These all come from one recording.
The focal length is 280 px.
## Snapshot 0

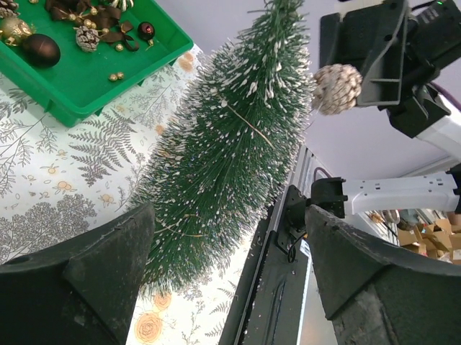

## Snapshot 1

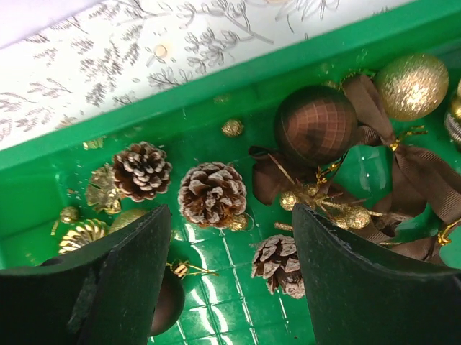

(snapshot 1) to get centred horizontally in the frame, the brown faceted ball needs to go left.
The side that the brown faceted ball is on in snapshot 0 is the left.
